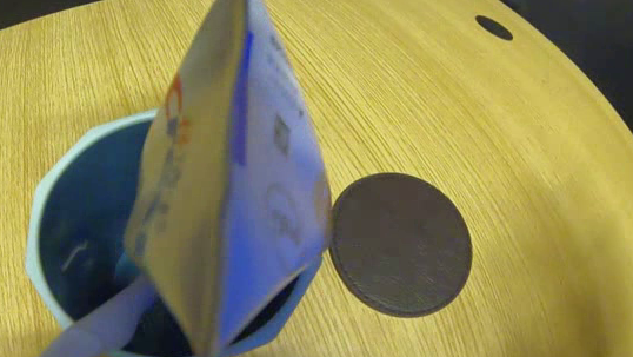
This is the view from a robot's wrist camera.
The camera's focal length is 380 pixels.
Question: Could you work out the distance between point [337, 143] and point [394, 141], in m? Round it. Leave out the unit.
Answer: 0.05

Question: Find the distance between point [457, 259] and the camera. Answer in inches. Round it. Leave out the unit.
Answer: 10

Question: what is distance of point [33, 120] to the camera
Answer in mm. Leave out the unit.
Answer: 236

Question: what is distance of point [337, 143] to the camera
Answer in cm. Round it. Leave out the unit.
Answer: 29

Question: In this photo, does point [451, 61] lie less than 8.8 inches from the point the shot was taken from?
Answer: no

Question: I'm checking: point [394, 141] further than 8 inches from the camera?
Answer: yes

